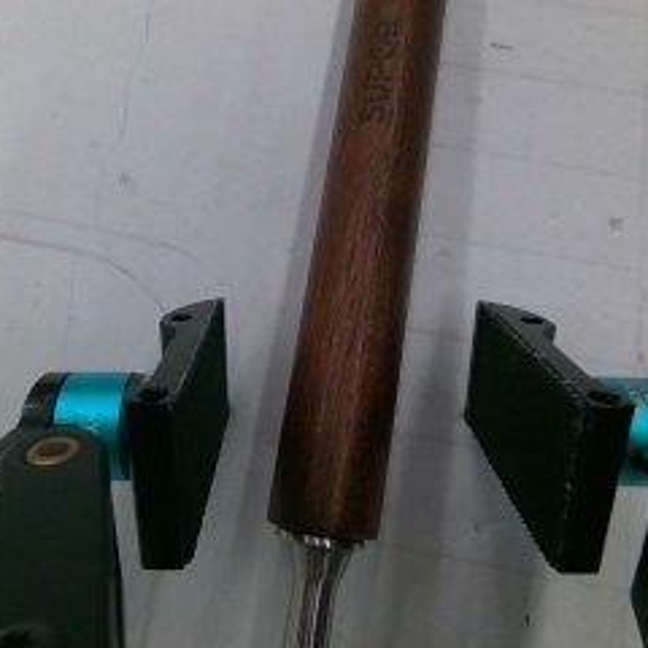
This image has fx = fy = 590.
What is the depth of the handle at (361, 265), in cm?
8.7
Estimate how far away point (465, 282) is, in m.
0.12
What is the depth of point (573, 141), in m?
0.12
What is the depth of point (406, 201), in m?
0.09
